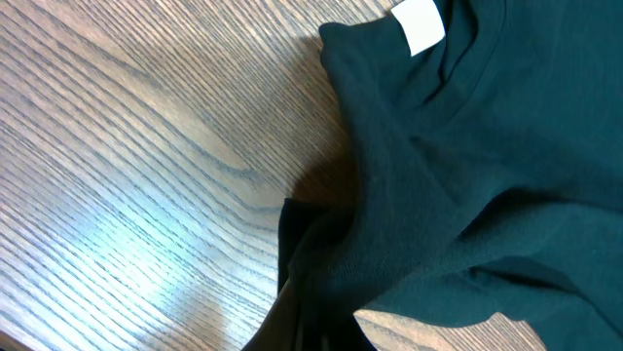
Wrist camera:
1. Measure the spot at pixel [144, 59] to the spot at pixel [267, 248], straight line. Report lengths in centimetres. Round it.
15
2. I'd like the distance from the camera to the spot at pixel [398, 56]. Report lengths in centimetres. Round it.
22
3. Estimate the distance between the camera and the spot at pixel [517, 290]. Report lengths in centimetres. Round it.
26
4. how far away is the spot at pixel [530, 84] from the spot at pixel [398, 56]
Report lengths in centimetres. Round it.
11
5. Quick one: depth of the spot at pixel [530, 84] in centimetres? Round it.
24
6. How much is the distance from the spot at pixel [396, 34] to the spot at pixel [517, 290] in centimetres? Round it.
23
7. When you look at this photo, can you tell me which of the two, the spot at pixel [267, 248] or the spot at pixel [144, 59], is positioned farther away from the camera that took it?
spot at pixel [267, 248]
